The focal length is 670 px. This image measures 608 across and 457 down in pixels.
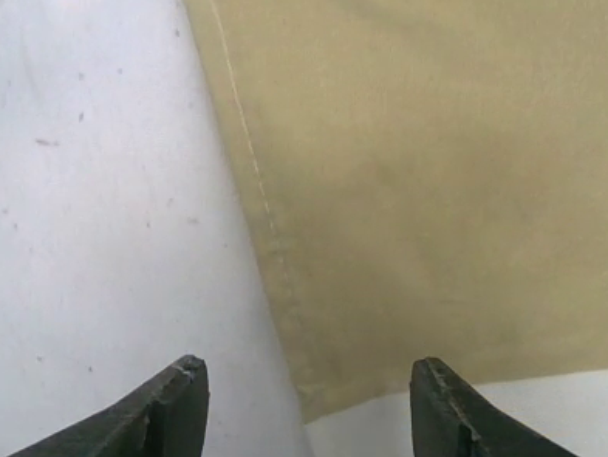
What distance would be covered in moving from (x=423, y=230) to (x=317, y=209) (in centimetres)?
2.8

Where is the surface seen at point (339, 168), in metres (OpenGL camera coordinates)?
(0.009, 0.015, -0.174)

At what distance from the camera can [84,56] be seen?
0.185m

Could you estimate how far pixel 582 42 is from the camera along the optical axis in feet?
0.537

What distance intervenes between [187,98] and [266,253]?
46 millimetres

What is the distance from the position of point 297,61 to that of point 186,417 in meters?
0.095

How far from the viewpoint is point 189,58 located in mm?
183

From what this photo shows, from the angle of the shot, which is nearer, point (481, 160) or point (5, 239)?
point (481, 160)

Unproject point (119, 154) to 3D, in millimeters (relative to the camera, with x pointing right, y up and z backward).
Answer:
(-49, 19, -186)

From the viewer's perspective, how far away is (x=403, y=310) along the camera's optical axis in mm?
176

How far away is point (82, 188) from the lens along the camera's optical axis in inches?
7.37

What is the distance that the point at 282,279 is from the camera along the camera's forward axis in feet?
0.599

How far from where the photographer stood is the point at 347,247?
0.577 feet

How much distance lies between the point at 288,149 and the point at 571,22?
76mm

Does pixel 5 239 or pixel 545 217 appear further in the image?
pixel 5 239

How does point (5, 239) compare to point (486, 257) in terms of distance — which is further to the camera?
point (5, 239)

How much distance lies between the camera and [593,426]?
0.175m

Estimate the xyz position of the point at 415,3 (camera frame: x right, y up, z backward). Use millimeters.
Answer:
(28, 55, -169)

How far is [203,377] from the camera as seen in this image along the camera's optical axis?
14.6 cm

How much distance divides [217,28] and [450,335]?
101 millimetres

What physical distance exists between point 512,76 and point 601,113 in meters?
0.024
